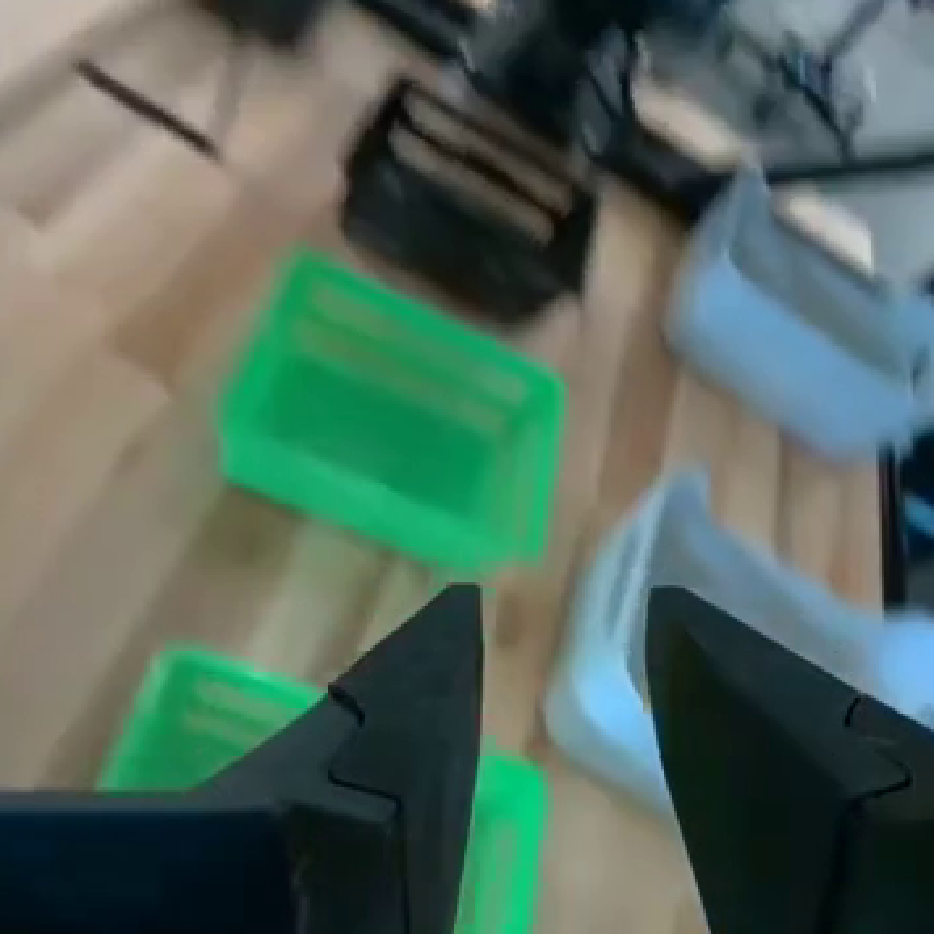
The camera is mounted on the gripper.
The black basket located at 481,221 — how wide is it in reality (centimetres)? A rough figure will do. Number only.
15
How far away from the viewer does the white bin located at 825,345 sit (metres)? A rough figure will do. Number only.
0.55
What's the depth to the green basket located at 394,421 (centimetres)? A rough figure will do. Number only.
45
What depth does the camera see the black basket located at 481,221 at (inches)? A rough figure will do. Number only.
20
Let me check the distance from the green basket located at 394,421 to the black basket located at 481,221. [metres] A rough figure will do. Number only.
0.14
